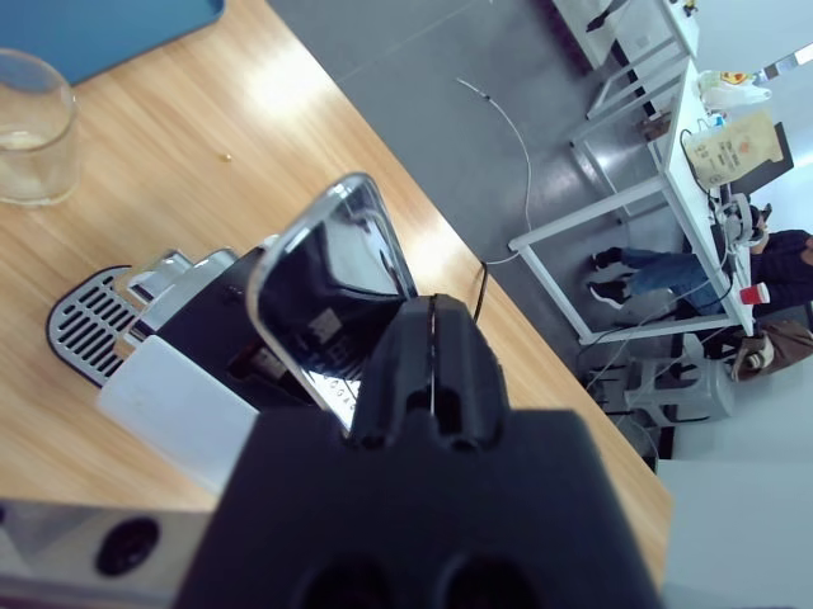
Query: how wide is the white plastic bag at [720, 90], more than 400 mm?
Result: no
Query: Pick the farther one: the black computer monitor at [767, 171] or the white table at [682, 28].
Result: white table
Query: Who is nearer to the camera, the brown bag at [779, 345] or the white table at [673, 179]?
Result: white table
